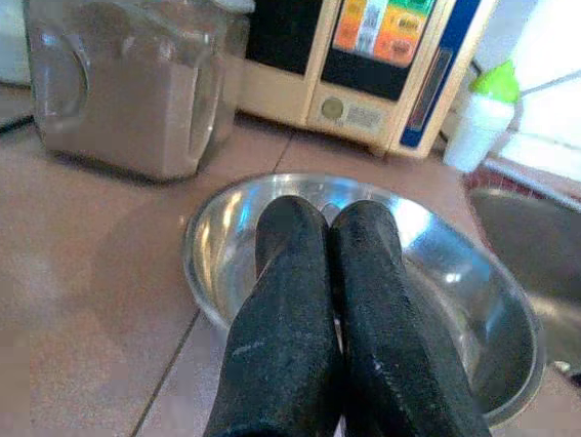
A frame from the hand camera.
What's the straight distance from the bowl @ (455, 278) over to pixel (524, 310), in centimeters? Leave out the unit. 4.3
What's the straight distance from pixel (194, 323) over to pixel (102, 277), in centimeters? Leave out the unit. 5.3
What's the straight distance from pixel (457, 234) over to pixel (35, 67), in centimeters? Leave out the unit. 27.7
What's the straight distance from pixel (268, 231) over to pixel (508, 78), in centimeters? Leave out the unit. 40.9
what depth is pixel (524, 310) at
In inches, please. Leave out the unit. 8.0
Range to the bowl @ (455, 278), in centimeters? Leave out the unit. 23.9
